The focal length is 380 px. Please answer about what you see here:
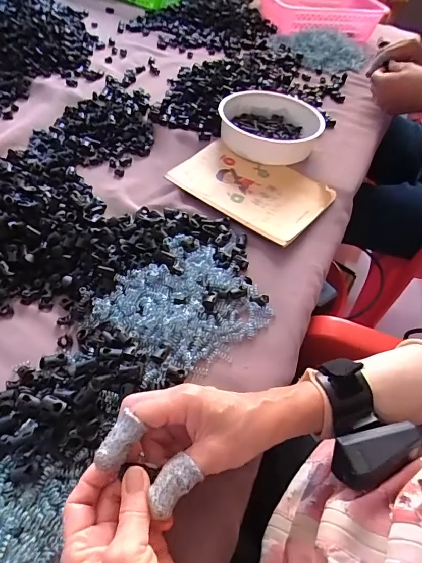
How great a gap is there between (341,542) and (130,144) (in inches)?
22.16

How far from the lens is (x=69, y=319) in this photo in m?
0.392

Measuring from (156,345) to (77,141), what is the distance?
0.367 meters

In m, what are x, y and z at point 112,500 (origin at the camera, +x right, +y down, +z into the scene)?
(-0.070, 0.157, 0.273)

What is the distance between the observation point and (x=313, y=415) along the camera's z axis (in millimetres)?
299

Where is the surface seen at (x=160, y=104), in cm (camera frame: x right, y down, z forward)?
(-8.5, -29.7, 64.1)

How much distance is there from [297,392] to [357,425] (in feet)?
0.169

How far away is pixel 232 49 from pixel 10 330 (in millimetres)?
798

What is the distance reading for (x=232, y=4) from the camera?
1.005 m

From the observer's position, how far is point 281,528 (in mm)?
341

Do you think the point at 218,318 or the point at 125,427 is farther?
the point at 218,318

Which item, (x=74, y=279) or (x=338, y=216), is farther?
(x=338, y=216)

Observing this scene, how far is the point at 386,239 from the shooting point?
0.925 m

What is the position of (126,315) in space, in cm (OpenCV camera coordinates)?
(-8.7, 3.4, 39.0)

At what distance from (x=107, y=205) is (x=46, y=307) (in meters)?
0.175

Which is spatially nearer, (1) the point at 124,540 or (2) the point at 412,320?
(1) the point at 124,540

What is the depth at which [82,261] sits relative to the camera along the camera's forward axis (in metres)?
0.421

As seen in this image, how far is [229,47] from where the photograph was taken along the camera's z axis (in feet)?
2.854

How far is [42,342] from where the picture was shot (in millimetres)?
373

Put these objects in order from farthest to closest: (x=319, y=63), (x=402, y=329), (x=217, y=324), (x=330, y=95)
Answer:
(x=402, y=329)
(x=319, y=63)
(x=330, y=95)
(x=217, y=324)

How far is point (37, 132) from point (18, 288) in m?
0.315

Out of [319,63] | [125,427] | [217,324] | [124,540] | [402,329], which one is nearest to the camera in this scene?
[124,540]

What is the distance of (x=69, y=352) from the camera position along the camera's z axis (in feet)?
1.201
